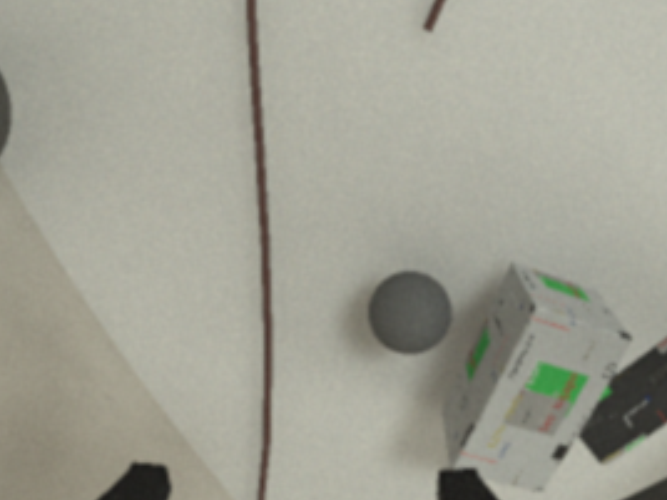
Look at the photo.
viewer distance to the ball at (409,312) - 284 mm.
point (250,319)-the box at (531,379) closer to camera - The box at (531,379).
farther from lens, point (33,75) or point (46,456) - Point (46,456).
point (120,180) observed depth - 312 mm.
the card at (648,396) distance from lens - 333 mm.
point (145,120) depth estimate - 301 mm.
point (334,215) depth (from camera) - 311 mm.
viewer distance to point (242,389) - 348 mm.
